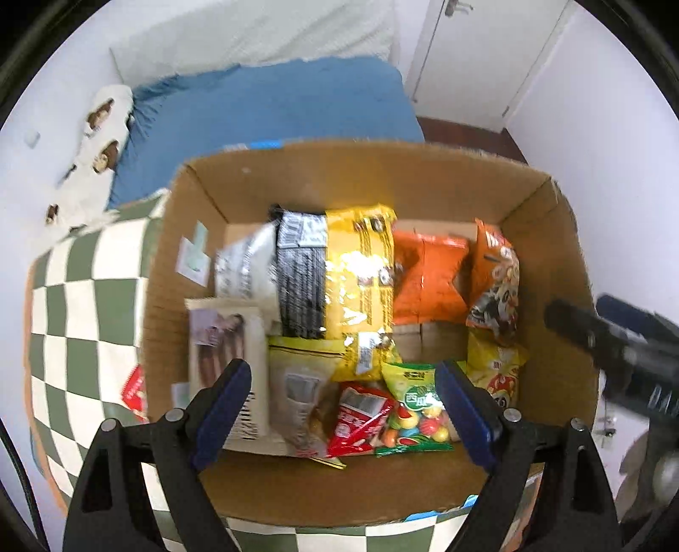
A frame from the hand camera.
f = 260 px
Operator: what is distance of the point at <501, 296> to the camera
Robot: 0.190 meters
Operator: Checking: how far is the point at <452, 308> from my camera right now?
Robot: 0.196 meters
Operator: For the point at <223, 245> and the point at <193, 277>, whose distance to the camera is larger?
Robot: the point at <223, 245>
Operator: The point at <514, 142> and the point at <361, 398>: which of them is farther from the lens?
Robot: the point at <514, 142>
